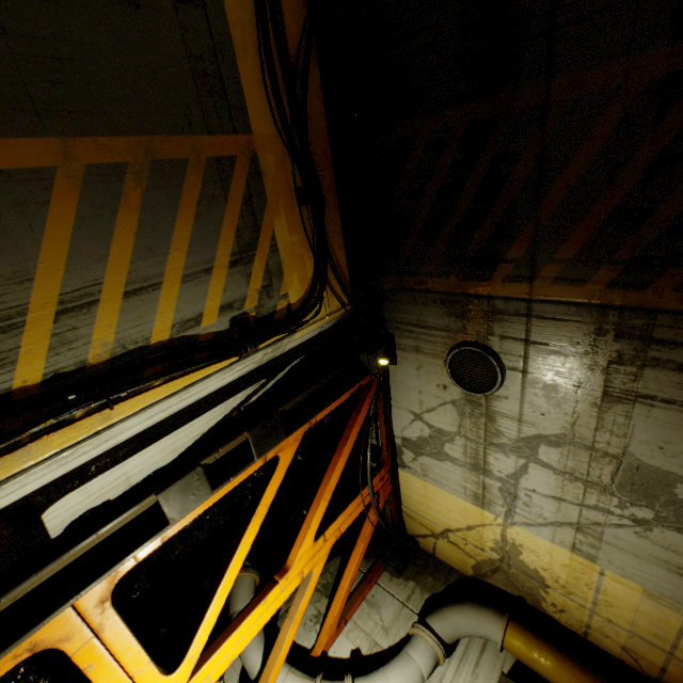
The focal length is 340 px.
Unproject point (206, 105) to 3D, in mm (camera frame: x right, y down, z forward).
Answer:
(-1184, -2073, 2994)

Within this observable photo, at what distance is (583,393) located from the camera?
401cm

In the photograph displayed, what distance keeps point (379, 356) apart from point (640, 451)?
132 inches

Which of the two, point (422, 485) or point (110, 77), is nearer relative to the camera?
point (110, 77)

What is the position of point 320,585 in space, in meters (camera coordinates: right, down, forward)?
(-0.44, 5.13, 7.19)

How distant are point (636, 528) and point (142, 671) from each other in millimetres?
5851

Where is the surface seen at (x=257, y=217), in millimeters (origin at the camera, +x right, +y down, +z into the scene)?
(-872, -1295, 3557)

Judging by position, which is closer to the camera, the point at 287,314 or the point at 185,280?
the point at 185,280

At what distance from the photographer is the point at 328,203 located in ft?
14.0

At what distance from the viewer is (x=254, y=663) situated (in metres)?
5.41

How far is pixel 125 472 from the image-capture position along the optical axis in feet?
13.5

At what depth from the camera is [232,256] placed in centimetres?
342

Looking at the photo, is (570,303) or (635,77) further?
(570,303)

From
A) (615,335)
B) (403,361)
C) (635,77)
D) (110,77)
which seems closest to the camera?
(110,77)

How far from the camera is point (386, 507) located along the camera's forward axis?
7824mm

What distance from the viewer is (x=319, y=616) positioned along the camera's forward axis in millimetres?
6668

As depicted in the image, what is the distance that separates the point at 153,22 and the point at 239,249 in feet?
5.81

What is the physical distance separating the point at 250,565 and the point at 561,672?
209 inches

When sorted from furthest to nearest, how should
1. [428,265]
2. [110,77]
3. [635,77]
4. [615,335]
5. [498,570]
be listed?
[498,570], [428,265], [615,335], [635,77], [110,77]

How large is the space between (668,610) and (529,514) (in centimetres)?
176

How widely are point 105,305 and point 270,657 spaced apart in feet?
18.8

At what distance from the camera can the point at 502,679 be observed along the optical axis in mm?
5195

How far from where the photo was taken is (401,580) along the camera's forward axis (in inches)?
277
